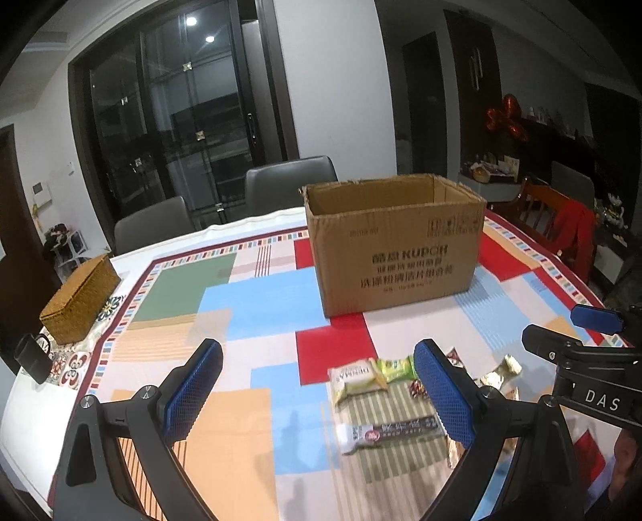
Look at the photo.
[request] Can you see whether the surface at (140, 376) or the surface at (452, 138) is farther from the camera?
[reply] surface at (452, 138)
[request] Can you see whether the surface at (139, 157) or the surface at (478, 101) is farther from the camera?
[reply] surface at (478, 101)
[request] Can you see whether the surface at (446, 135) or the surface at (196, 287) is farther from the camera?
[reply] surface at (446, 135)
[request] Is the surface at (195, 137) nearer than 300 cm to the camera or not?
[reply] Yes.
[request] Length of the straight line joining the surface at (139, 157) and the surface at (446, 135)? Measure in centimetres. Just the number.
[reply] 295
